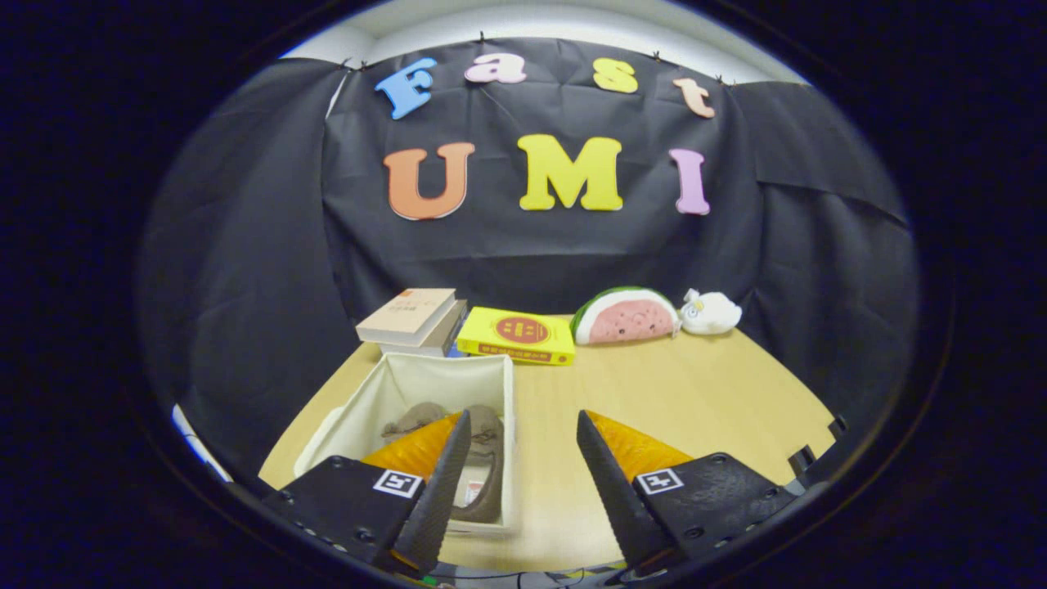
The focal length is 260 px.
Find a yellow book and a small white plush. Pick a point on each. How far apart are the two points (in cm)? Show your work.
Yellow book: pixel (528, 336), depth ≈ 59.5 cm
Small white plush: pixel (710, 316), depth ≈ 60.6 cm
Gap across the image ≈ 50.3 cm
Depth gap = 60.6 - 59.5 = 1.1 cm
Total distance = √(gap across the image² + depth gap²) = √(50.3² + 1.1²) = 50.3 cm
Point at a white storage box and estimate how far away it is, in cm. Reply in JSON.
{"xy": [460, 383], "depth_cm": 34.3}
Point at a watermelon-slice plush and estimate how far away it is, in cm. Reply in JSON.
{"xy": [631, 313], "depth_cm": 62.1}
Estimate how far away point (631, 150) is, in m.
0.754
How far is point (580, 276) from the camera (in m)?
0.922
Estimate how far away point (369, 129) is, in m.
0.681
